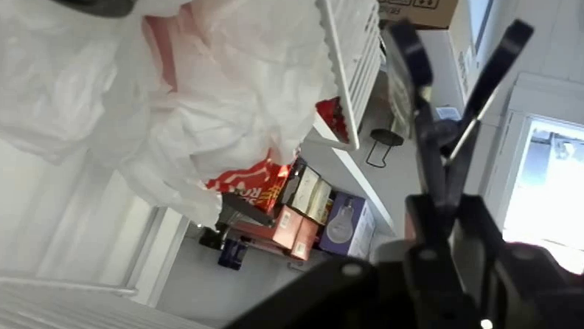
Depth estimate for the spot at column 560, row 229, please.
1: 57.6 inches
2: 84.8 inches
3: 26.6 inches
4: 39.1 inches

1: 57.6 inches

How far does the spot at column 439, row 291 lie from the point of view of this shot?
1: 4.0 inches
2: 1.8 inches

1: 4.0 inches

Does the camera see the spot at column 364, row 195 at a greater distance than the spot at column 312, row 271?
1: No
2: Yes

2: Yes

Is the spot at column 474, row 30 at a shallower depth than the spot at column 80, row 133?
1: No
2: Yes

1: No

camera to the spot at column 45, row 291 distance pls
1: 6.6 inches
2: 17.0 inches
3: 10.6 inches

3: 10.6 inches

